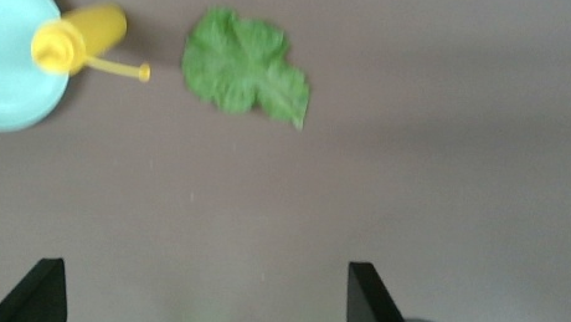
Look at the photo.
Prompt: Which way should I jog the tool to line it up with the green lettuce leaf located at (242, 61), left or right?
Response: Right.

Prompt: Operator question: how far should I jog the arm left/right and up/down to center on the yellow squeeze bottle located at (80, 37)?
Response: 12.7 cm left and 8.2 cm up.

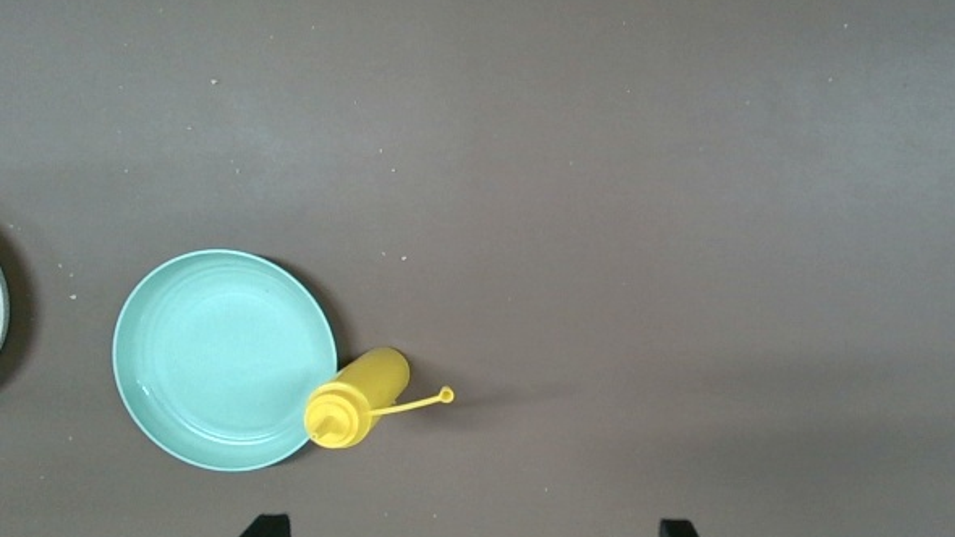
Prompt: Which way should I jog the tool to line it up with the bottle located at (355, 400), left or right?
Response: Left.

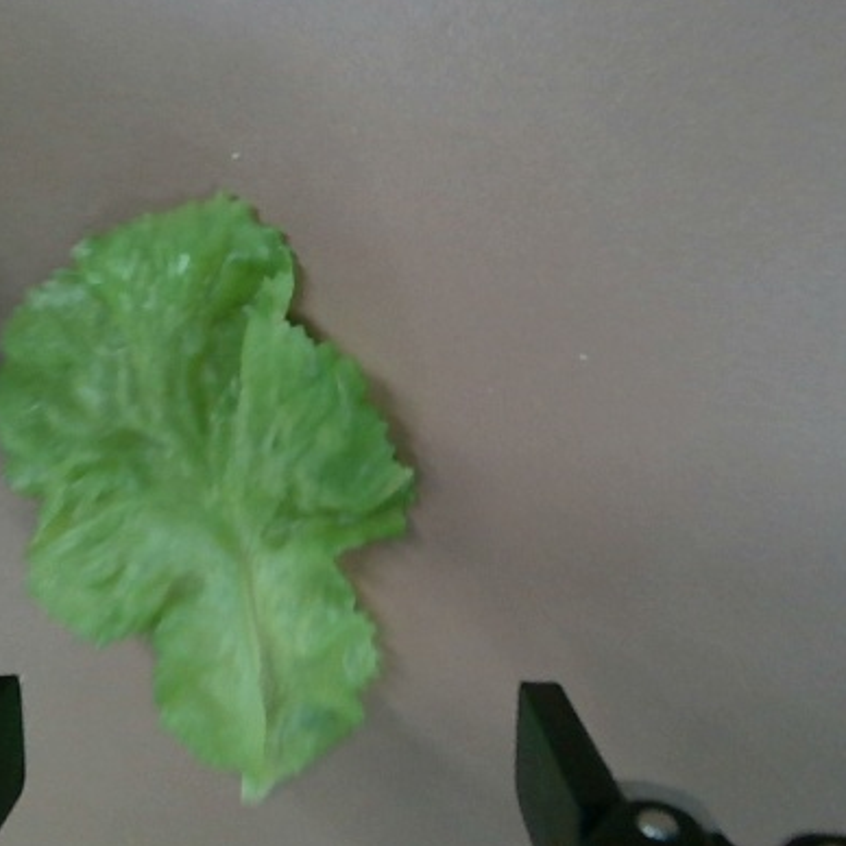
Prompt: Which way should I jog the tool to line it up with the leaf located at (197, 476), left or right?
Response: Left.

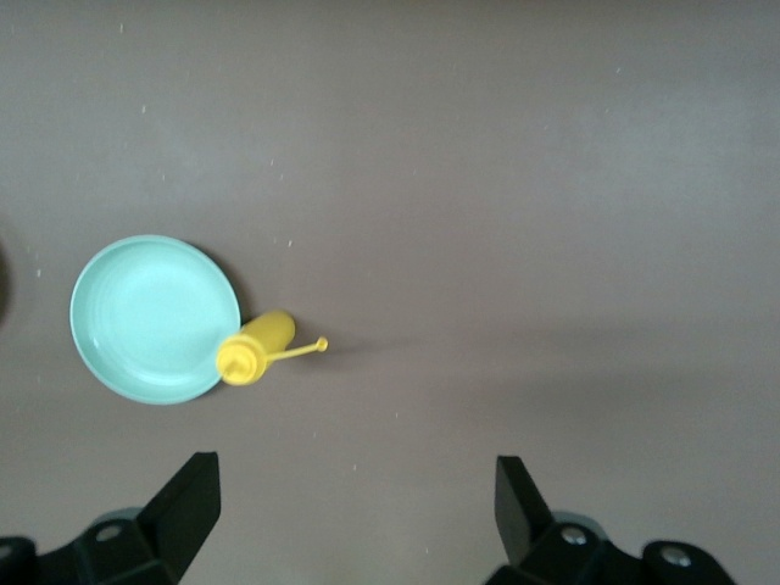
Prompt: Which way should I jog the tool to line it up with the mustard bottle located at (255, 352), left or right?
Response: Left.

